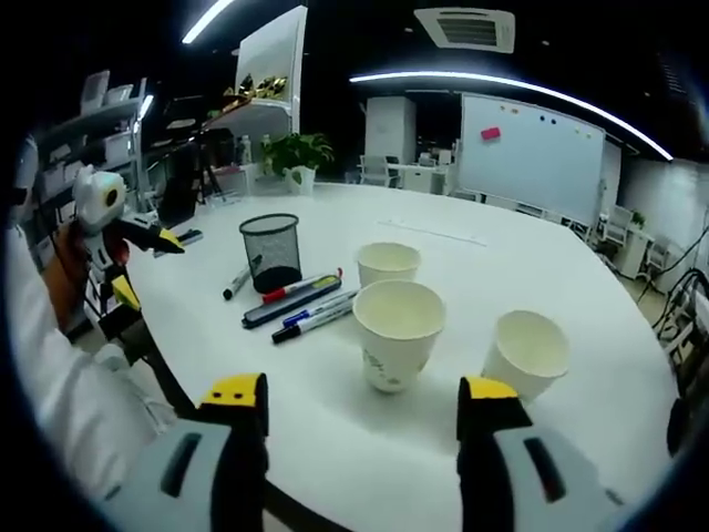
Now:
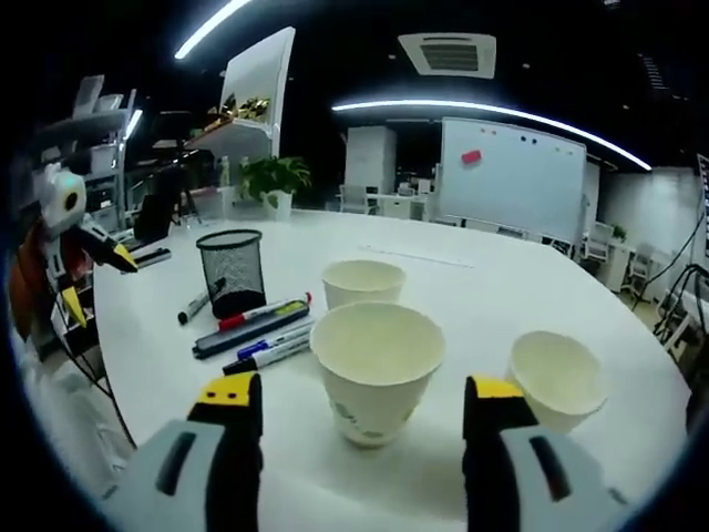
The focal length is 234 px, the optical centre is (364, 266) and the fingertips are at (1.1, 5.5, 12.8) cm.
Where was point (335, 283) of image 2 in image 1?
[365, 263]
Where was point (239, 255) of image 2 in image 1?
[279, 238]
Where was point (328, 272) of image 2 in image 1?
[360, 253]
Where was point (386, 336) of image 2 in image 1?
[405, 306]
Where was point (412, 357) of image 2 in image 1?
[425, 323]
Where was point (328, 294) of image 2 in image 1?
[361, 273]
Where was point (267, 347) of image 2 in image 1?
[309, 316]
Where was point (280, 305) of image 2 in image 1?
[316, 279]
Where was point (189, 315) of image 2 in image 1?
[234, 291]
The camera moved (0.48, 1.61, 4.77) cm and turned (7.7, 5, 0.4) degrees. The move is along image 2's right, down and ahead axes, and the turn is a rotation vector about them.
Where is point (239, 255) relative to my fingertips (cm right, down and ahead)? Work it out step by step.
Match in image 1: (279, 238)
Lens distortion: too large to triangulate
Depth ≈ 23.7 cm
Right of the camera ≈ -14.0 cm
Down from the camera ≈ -1.3 cm
Offset = (right, down, depth) - fingertips = (-14.0, -1.3, 23.7) - (1.1, 5.5, 12.8) = (-15.1, -6.8, 10.9) cm
Would closing now pinch that exact spot? no
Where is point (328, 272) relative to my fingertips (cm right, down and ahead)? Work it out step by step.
Match in image 1: (360, 253)
Lens distortion: small
Without the rotation = (360, 253) rotated by (-7.7, -5, -0.4) degrees = (339, 285)
Shift in y = 285 - 272 = 13 px
Pixels from centre = 285 - 266 = 19 px
Depth = (focal length × move down - pixels from centre × move ahead) / shift = (234 × 1.61 - 19 × 4.77) / 13 = (376.74 - 90.63) / 13 = 286.11 / 13 = 22.0 cm
Right of the camera = (x - centre x) × depth / focal length = (328 - 364) × 22.0 / 234 = -3.4 cm
Down from the camera = (y - centre y) × depth / focal length = (272 - 266) × 22.0 / 234 = 0.6 cm
Offset = (right, down, depth) - fingertips = (-3.4, 0.6, 22.0) - (1.1, 5.5, 12.8) = (-4.5, -4.9, 9.2) cm
Would closing now pinch that exact spot? no
